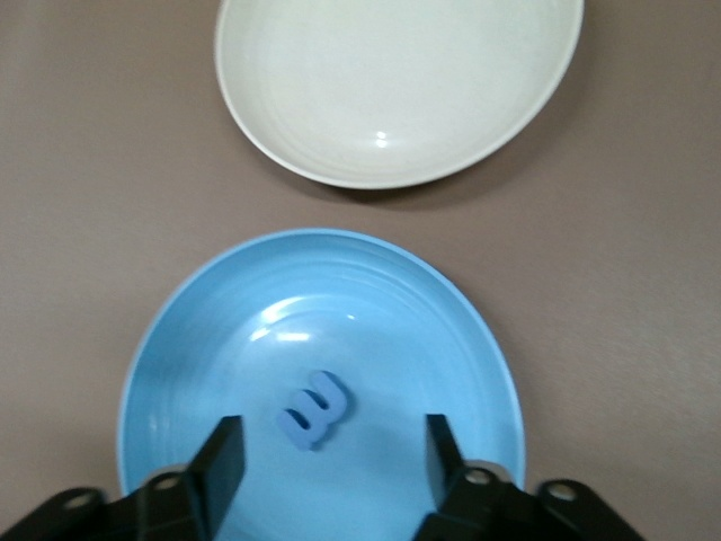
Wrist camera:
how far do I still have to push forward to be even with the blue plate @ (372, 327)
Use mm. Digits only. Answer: 67
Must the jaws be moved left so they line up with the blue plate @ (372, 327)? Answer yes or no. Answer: No.
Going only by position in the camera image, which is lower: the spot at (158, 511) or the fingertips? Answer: The spot at (158, 511).
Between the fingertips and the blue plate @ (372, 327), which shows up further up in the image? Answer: The blue plate @ (372, 327).
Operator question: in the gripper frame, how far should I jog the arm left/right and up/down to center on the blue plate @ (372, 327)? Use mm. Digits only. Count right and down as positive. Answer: (16, -23)
